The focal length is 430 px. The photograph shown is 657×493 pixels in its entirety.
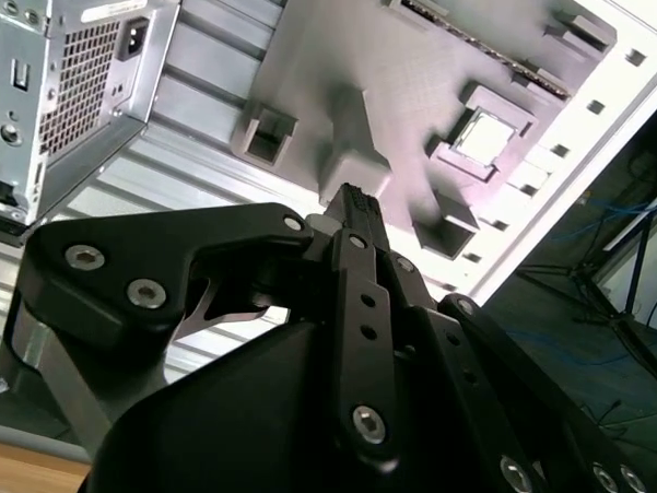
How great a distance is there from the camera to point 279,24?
29.8 cm

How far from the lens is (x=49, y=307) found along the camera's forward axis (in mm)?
71

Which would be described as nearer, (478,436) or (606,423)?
(478,436)

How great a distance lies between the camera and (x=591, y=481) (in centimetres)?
7.9

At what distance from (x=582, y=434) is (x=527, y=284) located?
5.106 feet

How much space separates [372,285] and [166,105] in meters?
0.295

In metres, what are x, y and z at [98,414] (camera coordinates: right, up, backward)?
(-0.035, -0.026, -0.065)

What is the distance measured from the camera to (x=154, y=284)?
7.6 centimetres

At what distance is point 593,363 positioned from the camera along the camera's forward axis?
5.687ft

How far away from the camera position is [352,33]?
0.301 m

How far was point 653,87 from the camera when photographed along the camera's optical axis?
1.081 feet

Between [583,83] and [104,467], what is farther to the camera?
[583,83]

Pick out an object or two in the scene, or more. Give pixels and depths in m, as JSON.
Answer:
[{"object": "cpu", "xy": [485, 137], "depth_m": 0.329}, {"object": "plate", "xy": [333, 69], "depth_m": 0.314}]

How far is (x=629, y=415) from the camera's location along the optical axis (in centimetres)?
193.3

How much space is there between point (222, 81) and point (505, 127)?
0.217 meters

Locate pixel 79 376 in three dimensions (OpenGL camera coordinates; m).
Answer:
(-0.040, -0.021, -0.068)

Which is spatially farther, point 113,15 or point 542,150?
point 542,150

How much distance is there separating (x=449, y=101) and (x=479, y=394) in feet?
0.945
